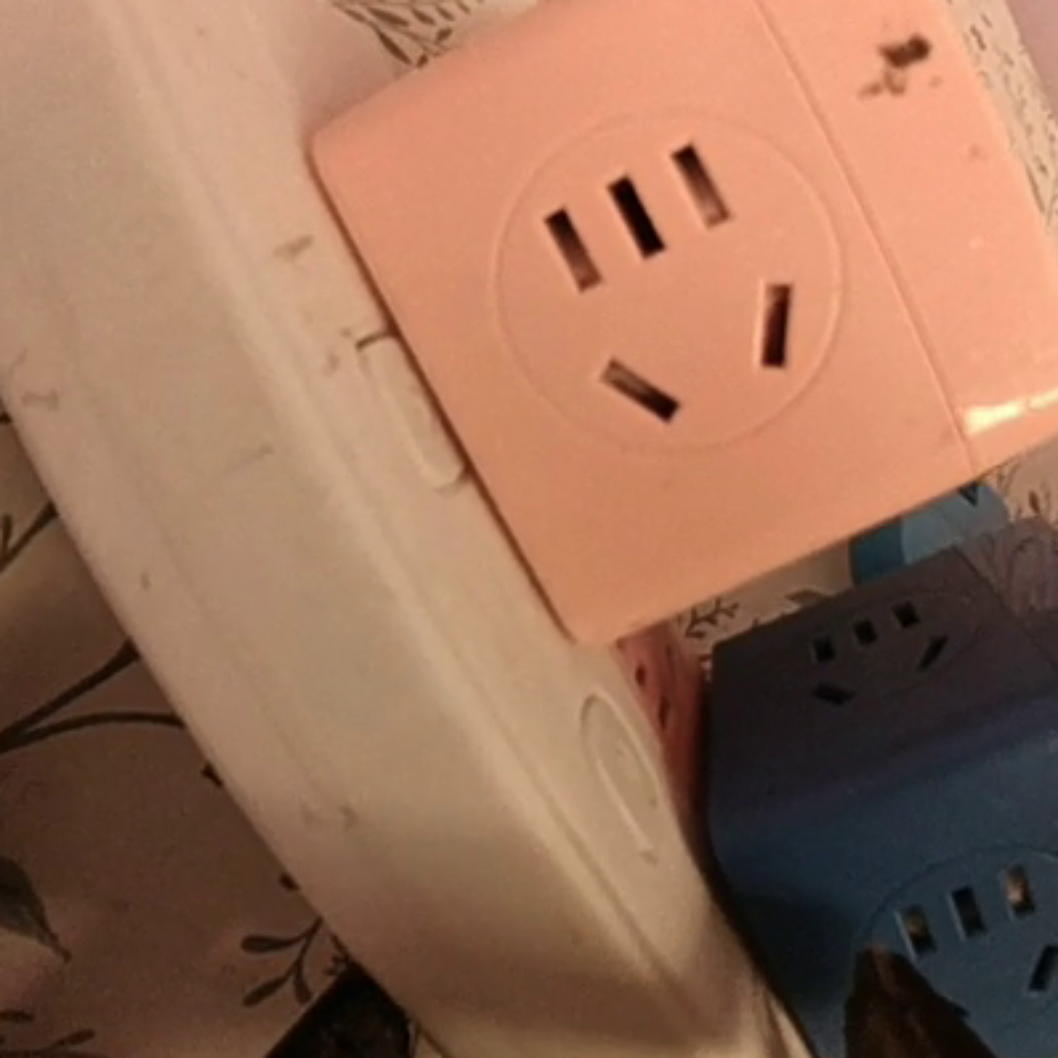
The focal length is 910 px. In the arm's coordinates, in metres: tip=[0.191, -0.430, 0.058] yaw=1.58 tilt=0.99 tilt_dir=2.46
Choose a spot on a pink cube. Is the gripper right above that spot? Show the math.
Pink cube: pixel (689, 259)
Where the gripper would land: (631, 995)
Error right in the picture: about -0.022 m, after correcting for the viewing angle (in raw pixels, the point is right of the landing spot)
Error up in the picture: about 0.068 m
Picture right, in the arm's axes = (cos(yaw), sin(yaw)) = (cos(1.58), sin(1.58)) = (-0.009, 1.000)
Picture up, in the arm's axes = (-sin(yaw), cos(yaw)) = (-1.000, -0.009)
Move = error right * picture right + error up * picture up = -0.022 * (-0.009, 1.000) + 0.068 * (-1.000, -0.009) = (-0.068, -0.023) m
New position = tip + move = (0.191, -0.430) + (-0.068, -0.023) = (0.123, -0.453) m
Length of the move = sqrt((-0.068)^2 + (-0.023)^2) = 0.072 m
Lined up (within 0.02 m)? 0.072 >= 0.02, so no
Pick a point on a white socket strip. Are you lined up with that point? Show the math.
White socket strip: pixel (184, 498)
Where the gripper would land: (631, 995)
Error right in the picture: about -0.055 m
Error up in the picture: about 0.046 m
Picture right, in the arm's axes = (cos(yaw), sin(yaw)) = (cos(1.58), sin(1.58)) = (-0.009, 1.000)
Picture up, in the arm's axes = (-sin(yaw), cos(yaw)) = (-1.000, -0.009)
Move = error right * picture right + error up * picture up = -0.055 * (-0.009, 1.000) + 0.046 * (-1.000, -0.009) = (-0.046, -0.055) m
New position = tip + move = (0.191, -0.430) + (-0.046, -0.055) = (0.145, -0.485) m
Length of the move = sqrt((-0.046)^2 + (-0.055)^2) = 0.072 m
Lined up (within 0.02 m)? 0.072 >= 0.02, so no
